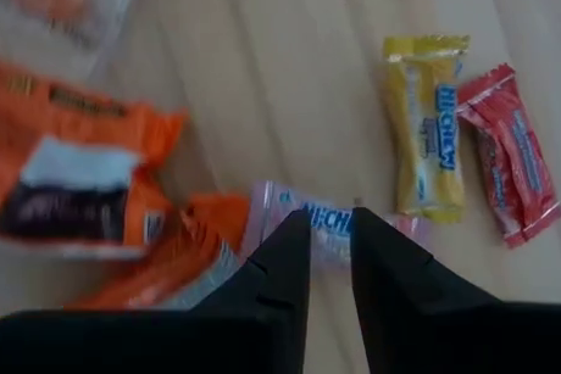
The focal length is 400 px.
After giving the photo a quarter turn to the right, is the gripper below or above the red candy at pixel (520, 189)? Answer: above
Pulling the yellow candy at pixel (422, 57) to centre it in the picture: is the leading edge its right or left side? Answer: left
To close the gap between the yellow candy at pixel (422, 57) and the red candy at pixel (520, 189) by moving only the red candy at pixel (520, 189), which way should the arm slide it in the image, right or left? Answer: left
